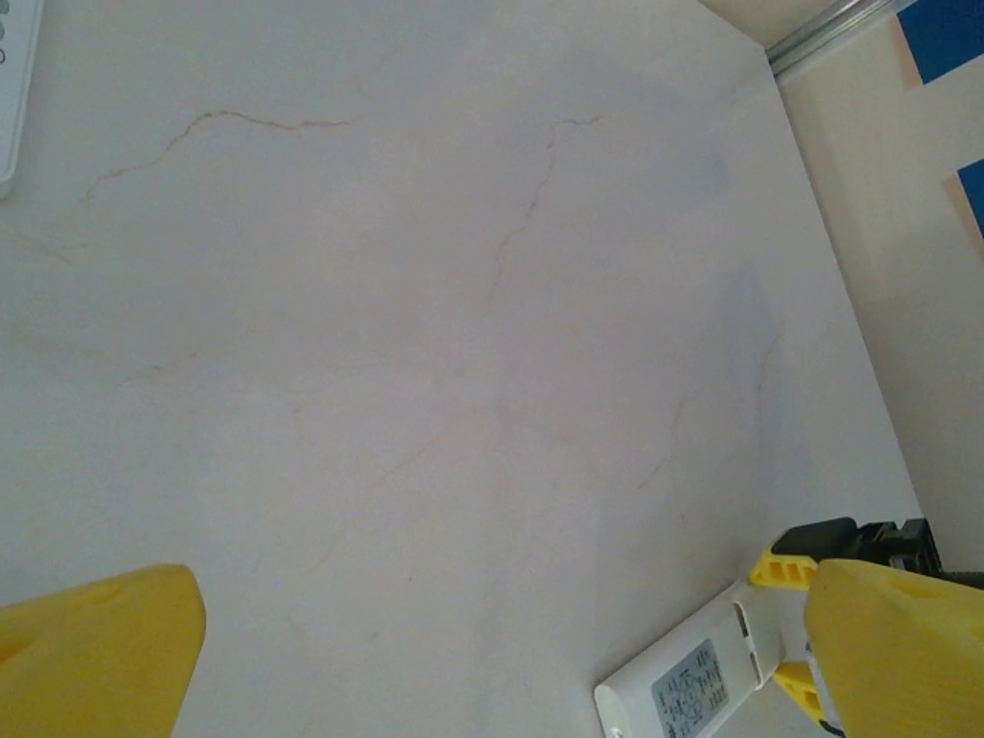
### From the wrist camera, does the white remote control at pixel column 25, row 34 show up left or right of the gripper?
Left

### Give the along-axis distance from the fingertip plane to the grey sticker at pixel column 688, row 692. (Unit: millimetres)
Around 137 millimetres

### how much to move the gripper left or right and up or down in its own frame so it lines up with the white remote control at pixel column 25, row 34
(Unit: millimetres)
158 millimetres to the left / 85 millimetres up

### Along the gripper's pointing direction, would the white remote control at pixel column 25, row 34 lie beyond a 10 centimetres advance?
Yep

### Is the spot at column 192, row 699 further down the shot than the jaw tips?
Yep

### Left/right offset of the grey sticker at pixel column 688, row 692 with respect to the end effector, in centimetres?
9.8 centimetres to the right

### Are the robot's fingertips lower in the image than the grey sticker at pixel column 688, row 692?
Nope

